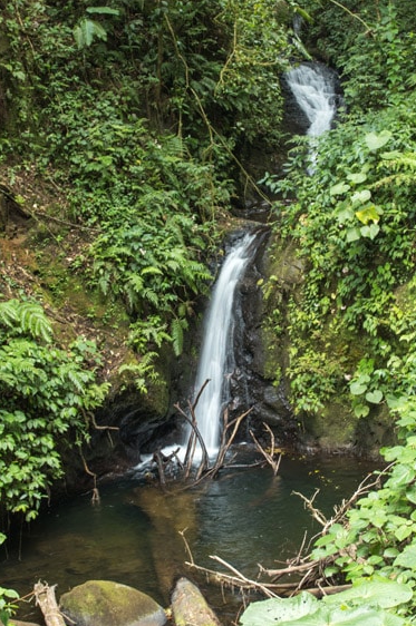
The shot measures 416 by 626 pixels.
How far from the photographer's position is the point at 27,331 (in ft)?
21.6

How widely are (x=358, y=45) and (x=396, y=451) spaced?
1203 cm

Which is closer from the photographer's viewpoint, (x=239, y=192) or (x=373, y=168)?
(x=373, y=168)

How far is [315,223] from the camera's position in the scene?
326 inches

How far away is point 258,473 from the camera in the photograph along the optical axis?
25.4ft

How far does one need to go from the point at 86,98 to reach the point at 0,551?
24.7ft

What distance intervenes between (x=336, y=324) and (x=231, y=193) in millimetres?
4894

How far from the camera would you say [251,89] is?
38.5 feet

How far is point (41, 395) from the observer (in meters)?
6.27

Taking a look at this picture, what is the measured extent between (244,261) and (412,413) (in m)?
5.74

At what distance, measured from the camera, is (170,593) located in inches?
197

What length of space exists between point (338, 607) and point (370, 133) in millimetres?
6607

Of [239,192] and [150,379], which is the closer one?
[150,379]

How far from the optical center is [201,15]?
38.7 ft

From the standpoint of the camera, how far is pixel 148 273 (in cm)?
850

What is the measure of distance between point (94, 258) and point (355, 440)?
15.2ft

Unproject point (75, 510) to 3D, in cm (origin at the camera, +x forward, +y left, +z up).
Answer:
(685, 158, -236)

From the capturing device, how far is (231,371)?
9.34 metres

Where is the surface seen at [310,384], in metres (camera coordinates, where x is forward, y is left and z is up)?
(8.43, -1.53, -1.07)

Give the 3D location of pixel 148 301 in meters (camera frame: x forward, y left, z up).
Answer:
(8.58, 0.89, 0.18)

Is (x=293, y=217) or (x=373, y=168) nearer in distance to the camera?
(x=373, y=168)

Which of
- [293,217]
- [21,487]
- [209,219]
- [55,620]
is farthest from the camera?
[209,219]

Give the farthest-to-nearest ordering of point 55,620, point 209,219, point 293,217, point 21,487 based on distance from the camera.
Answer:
point 209,219
point 293,217
point 21,487
point 55,620
